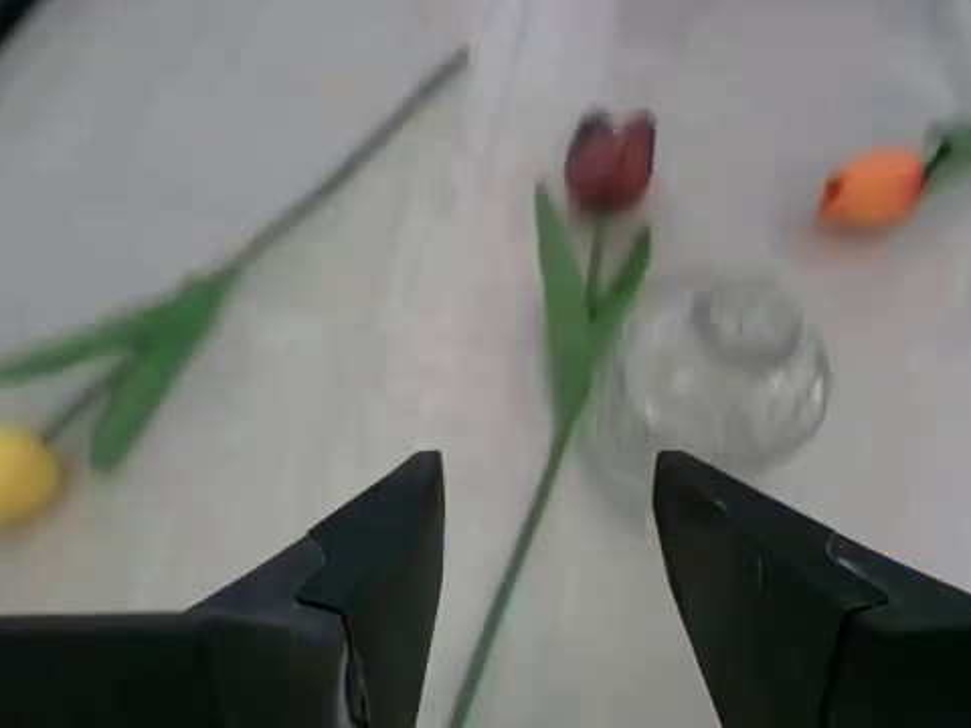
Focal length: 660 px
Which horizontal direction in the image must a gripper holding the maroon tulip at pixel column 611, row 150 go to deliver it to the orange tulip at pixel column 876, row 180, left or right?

Right.

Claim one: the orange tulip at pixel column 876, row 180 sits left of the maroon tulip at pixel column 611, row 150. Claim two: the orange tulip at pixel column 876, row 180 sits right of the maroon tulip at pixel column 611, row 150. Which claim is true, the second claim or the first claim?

The second claim.

